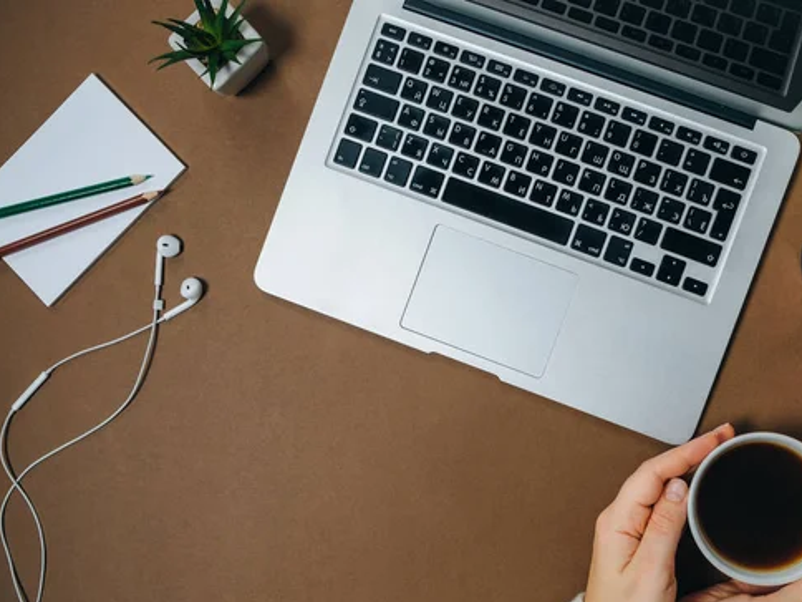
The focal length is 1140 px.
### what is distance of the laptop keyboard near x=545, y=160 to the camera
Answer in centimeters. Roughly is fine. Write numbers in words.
Seventy-seven centimetres

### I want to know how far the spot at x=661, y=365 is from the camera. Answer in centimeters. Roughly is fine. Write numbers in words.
Seventy-seven centimetres

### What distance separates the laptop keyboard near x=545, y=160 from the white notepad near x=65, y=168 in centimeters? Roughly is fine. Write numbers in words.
Thirty-four centimetres

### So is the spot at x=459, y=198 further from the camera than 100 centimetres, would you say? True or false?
False

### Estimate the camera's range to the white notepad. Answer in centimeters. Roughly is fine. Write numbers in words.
Eighty-one centimetres

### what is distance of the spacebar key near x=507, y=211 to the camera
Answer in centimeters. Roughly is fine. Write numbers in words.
Seventy-seven centimetres

